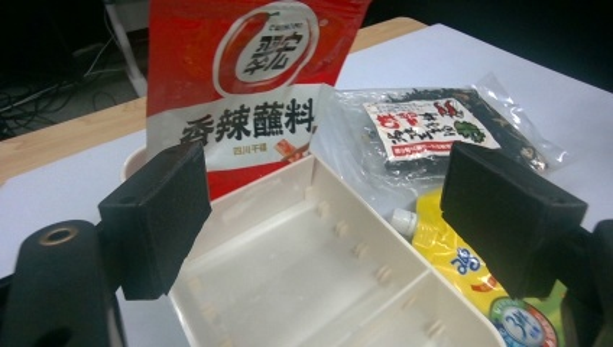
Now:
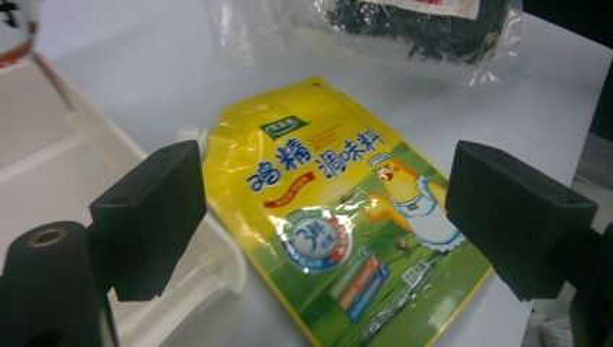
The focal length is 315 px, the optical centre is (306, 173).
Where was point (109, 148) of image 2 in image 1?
[349, 220]
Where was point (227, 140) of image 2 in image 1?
[431, 227]
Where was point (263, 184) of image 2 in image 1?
[467, 269]
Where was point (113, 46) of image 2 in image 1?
hidden
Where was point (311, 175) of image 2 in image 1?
hidden
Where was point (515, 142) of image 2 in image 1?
out of view
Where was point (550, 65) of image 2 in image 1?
out of view
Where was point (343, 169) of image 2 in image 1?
hidden
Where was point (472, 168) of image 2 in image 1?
on the gripper
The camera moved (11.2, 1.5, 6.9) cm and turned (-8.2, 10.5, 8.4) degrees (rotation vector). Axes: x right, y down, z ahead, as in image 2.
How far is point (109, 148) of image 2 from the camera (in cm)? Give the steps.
In image 1: (349, 220)
Lens distortion: small
With the camera's turn undone = (349, 220) rotated by (8.2, -10.5, -8.4) degrees = (294, 172)
Shift in x = 294 - 109 = 185 px
Pixels from centre = 294 - 306 = -12 px
Depth = (focal length * move right - pixels from centre * move ahead) / shift = (315 * 11.2 - (-12) * 6.9) / 185 = (3528 - (-82.8)) / 185 = 3610.8 / 185 = 19.5 cm
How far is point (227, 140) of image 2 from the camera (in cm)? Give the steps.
In image 1: (431, 227)
Lens distortion: small
With the camera's turn undone = (431, 227) rotated by (8.2, -10.5, -8.4) degrees = (370, 166)
Shift in x = 370 - 227 = 143 px
Pixels from centre = 370 - 306 = 64 px
Depth = (focal length * move right - pixels from centre * move ahead) / shift = (315 * 11.2 - 64 * 6.9) / 143 = (3528 - 441.6) / 143 = 3086.4 / 143 = 21.6 cm
